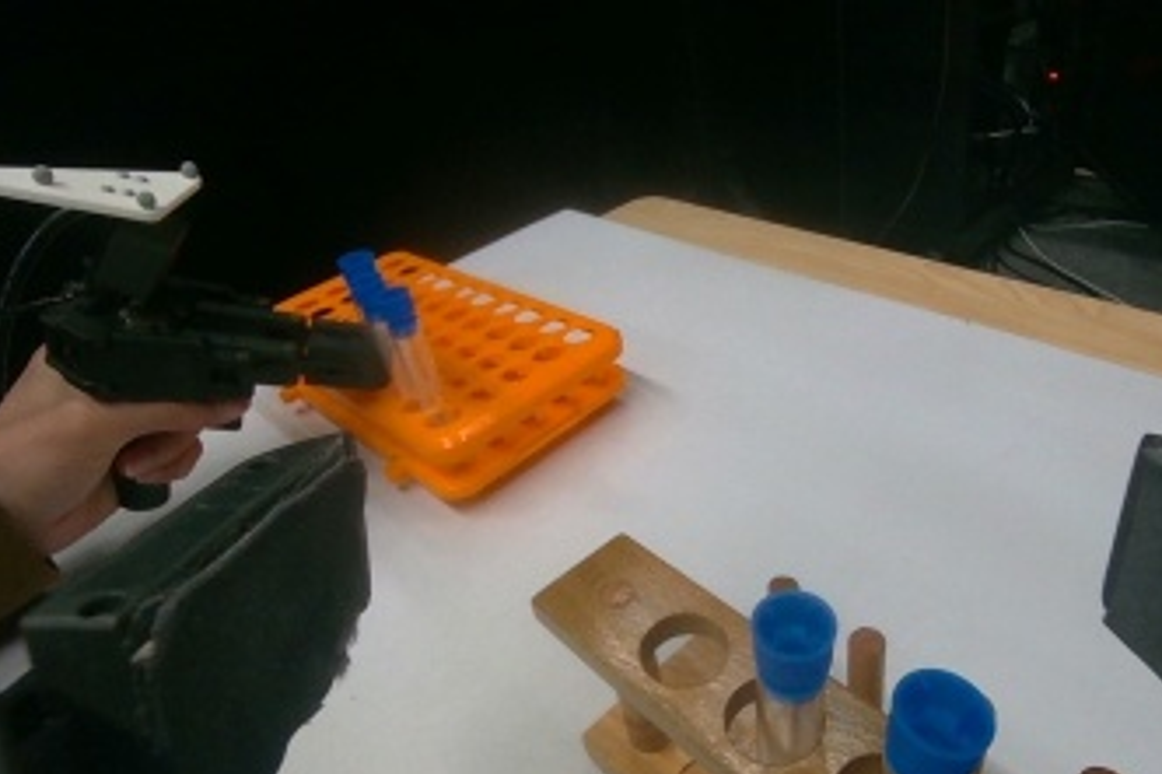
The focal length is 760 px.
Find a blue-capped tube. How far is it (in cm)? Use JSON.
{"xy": [796, 625], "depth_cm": 14.9}
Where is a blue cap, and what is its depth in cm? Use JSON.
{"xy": [943, 723], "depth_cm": 12.6}
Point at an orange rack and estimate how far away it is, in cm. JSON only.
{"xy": [530, 376], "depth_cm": 38.5}
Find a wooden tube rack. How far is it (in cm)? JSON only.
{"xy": [659, 639], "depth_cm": 20.3}
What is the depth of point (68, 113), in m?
0.901
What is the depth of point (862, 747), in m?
0.165
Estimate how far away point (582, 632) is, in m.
0.201
